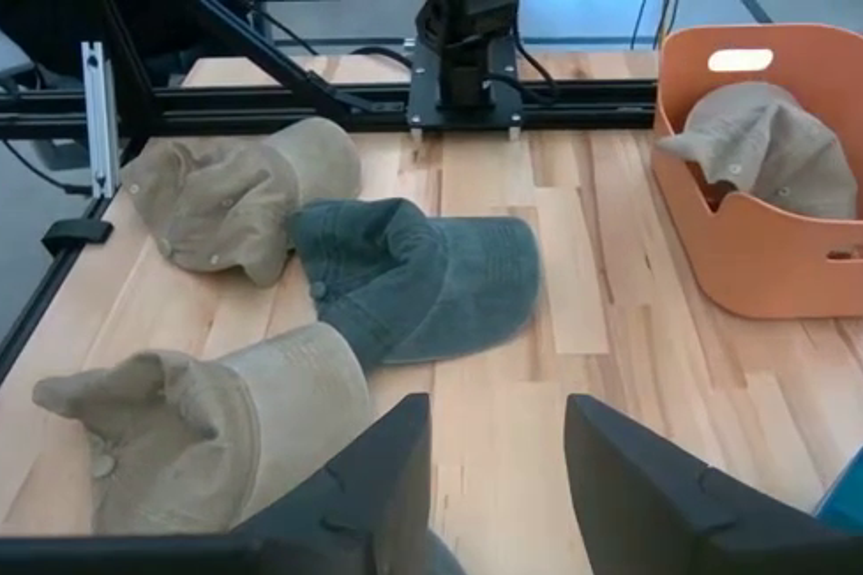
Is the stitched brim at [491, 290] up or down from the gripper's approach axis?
Down
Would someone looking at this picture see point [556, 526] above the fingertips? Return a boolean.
False
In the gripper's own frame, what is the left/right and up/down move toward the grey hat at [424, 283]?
0.030 m left, 0.065 m down
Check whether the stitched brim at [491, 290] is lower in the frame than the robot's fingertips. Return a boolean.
False
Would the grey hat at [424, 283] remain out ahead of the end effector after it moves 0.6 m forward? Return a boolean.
False
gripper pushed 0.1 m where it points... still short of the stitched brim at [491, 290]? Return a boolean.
True
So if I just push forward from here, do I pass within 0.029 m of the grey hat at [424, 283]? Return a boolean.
False
